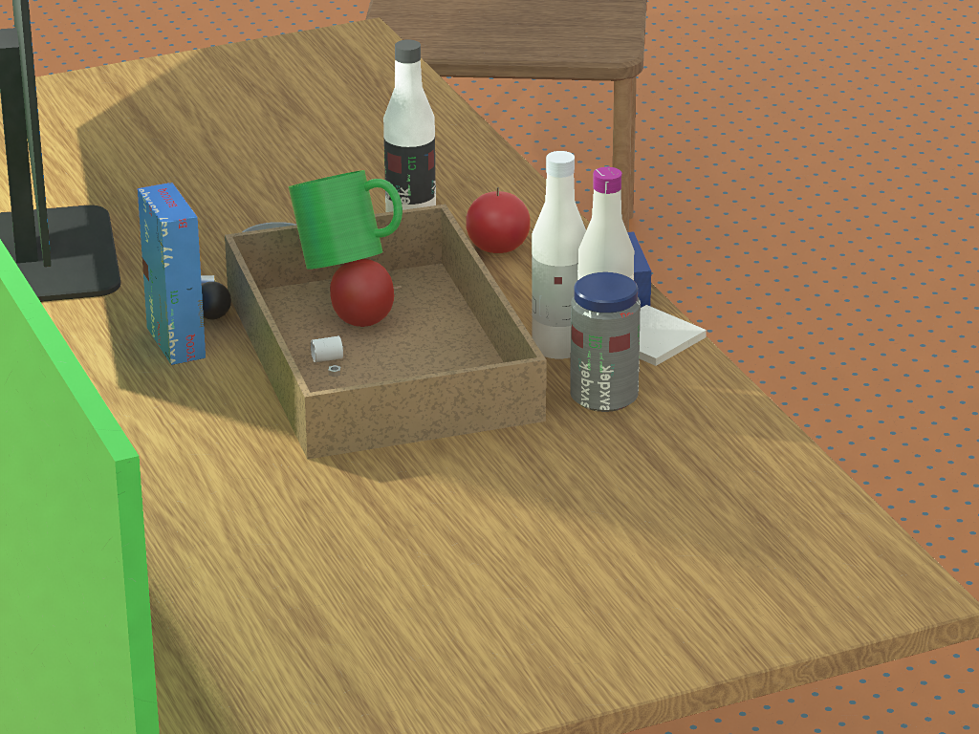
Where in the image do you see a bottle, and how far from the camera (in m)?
[409, 134], 3.489 m

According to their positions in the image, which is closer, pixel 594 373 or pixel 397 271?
pixel 594 373

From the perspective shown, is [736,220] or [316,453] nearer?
[316,453]

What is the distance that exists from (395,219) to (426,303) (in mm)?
122

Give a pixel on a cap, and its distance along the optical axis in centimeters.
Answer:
(326, 349), 327.1 centimeters

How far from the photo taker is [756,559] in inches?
116.02

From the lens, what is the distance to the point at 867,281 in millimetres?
4921

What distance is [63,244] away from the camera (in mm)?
3515

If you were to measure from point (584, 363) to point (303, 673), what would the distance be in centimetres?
55.2

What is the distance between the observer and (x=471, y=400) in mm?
3139

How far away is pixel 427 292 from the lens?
134.72 inches

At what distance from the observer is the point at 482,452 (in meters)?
3.124

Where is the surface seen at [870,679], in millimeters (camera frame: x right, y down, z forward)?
(502, 412, 3957)

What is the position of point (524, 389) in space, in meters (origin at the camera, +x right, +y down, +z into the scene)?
(0.037, 0.024, 3.151)

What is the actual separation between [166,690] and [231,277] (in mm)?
742

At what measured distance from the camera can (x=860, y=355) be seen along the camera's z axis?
4.709 metres

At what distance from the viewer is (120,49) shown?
575.1 centimetres

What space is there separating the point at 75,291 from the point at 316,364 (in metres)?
0.324

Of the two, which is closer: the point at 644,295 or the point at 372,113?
the point at 644,295
